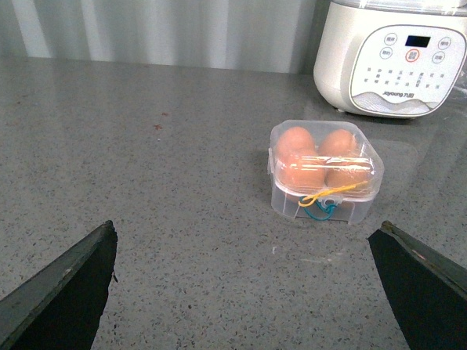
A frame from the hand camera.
### Looking down from my wrist, is the closed box @ column 324, row 172 off to my left?
no

### Distance from the jaw tips to the closed box @ column 324, row 172 along the approach axis?
16.6 centimetres

